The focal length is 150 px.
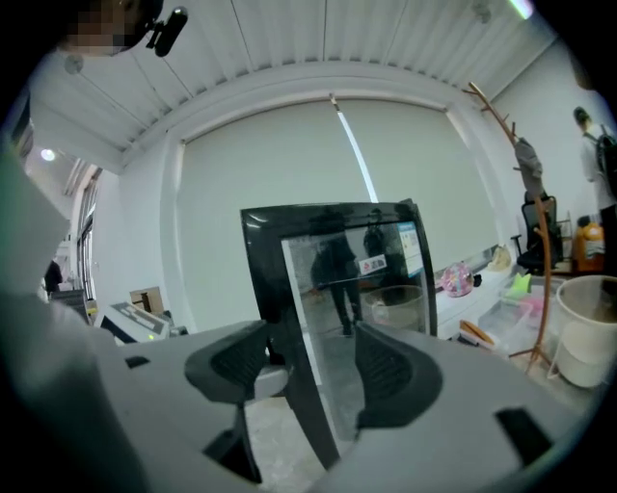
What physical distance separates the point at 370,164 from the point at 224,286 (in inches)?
62.98

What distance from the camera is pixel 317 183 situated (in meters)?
1.09

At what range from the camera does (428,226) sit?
1064 millimetres

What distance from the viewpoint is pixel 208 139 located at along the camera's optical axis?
1136 millimetres

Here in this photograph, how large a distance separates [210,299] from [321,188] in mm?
1304

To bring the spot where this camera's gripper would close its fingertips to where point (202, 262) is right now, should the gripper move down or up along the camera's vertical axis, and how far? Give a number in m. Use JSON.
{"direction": "down", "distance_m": 0.061}

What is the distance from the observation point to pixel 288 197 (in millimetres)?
1089

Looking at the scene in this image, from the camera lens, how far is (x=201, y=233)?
108.1cm

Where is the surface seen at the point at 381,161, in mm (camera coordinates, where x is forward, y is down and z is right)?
(1098, -778, 631)

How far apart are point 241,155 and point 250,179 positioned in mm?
294

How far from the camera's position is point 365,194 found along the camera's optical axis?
3.565 ft

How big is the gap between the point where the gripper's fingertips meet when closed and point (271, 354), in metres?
0.08

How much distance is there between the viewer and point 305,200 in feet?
3.57

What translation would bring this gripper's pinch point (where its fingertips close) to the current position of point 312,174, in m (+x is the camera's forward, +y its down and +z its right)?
(0.992, -0.654, 0.030)

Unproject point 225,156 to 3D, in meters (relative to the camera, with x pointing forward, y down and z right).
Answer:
(1.118, -0.872, -0.798)

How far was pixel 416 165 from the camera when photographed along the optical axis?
109.5cm

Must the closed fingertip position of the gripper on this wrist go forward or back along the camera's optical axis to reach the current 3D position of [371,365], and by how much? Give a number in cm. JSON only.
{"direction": "back", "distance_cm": 4.2}

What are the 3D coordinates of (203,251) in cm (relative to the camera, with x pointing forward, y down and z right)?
(107.3, 2.4, -89.8)

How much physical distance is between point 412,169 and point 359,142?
55.8cm

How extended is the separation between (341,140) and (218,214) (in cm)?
126.2

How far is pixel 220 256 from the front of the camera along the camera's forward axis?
1.07 metres

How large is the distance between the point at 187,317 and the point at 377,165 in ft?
7.02
